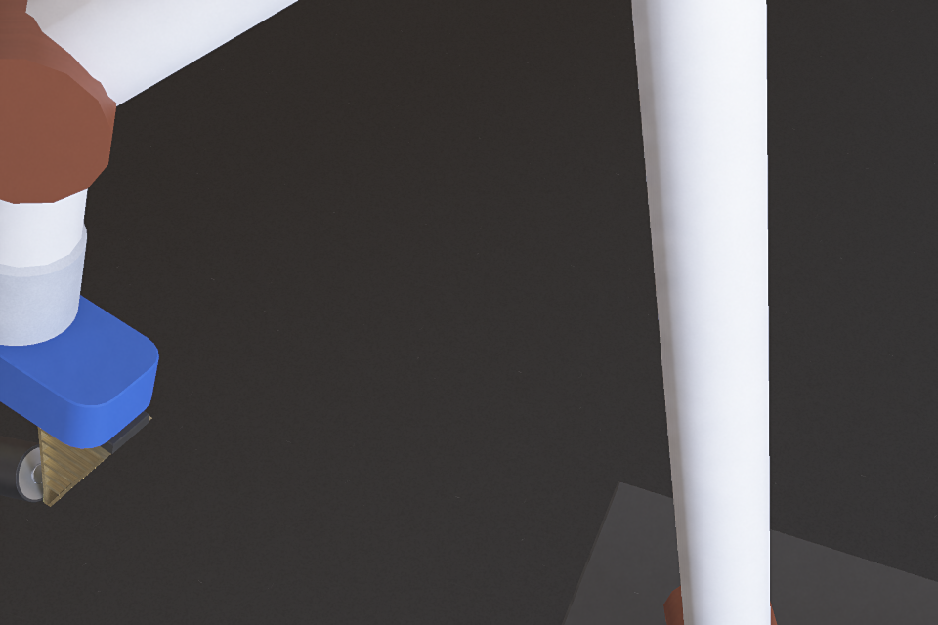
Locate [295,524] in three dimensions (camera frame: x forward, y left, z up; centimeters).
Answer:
(195.9, 23.8, -29.2)

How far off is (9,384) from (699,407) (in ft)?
0.958

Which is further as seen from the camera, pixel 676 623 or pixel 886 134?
pixel 886 134

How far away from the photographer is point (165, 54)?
0.478 m

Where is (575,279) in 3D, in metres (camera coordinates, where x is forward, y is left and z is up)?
(2.338, -0.175, 0.054)

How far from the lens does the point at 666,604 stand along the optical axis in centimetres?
83.1

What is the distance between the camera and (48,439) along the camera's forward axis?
1.958 feet

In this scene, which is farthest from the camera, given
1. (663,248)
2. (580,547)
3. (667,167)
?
(580,547)

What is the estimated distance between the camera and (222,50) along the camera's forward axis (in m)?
2.769

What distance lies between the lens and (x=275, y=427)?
208.4 centimetres

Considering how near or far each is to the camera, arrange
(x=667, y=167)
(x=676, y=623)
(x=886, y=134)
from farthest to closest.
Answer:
1. (x=886, y=134)
2. (x=676, y=623)
3. (x=667, y=167)

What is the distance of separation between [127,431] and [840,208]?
2086 mm

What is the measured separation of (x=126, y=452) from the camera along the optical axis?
2038 mm

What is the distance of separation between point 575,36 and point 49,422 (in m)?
2.394

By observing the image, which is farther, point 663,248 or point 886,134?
point 886,134

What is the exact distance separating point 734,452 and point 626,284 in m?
1.692

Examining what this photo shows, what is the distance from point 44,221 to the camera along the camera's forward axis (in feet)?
1.718

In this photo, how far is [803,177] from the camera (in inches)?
100.65

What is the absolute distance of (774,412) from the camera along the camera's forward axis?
2.144 m

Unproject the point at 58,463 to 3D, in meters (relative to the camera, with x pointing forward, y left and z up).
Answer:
(0.602, 0.173, -0.064)

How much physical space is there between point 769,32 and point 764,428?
236.7 centimetres

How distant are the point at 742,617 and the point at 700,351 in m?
0.209
